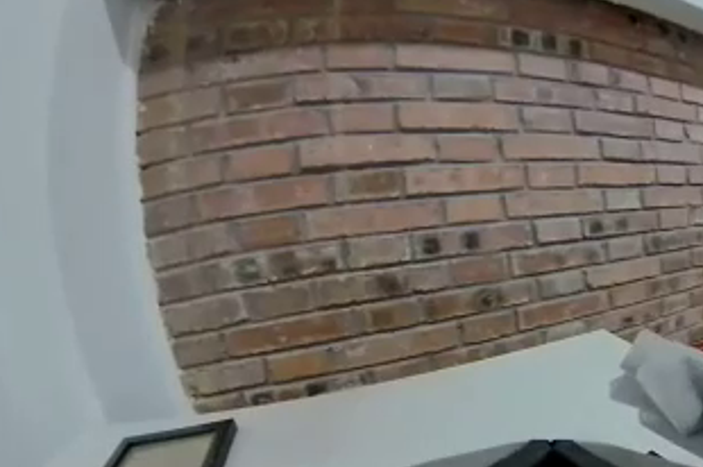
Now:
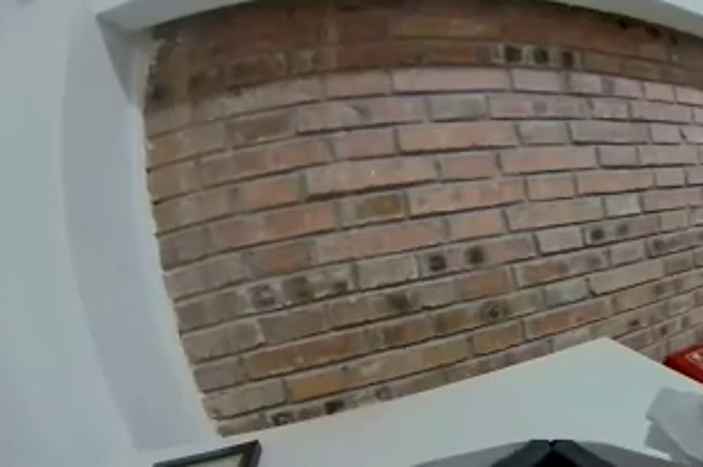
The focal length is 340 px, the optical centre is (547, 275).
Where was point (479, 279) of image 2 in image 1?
[474, 265]
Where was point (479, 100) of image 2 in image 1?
[484, 82]
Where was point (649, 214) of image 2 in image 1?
[649, 210]
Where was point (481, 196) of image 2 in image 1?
[480, 179]
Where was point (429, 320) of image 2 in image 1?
[420, 305]
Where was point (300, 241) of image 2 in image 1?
[290, 214]
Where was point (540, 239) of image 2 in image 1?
[538, 227]
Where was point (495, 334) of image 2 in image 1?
[487, 322]
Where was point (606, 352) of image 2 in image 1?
[600, 344]
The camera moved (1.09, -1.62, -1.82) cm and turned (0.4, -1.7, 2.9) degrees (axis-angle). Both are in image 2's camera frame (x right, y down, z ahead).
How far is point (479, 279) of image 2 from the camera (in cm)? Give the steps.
In image 1: (474, 265)
Lens distortion: small
Corrected for the turn = (474, 265) rotated by (-0.4, 1.7, -2.9) degrees = (484, 271)
Shift in y = 271 − 279 = -8 px, too small to triangulate
Estimated depth ≈ 67.4 cm
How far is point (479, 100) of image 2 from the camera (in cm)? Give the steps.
In image 1: (484, 82)
Lens distortion: too large to triangulate
Estimated depth ≈ 63.3 cm
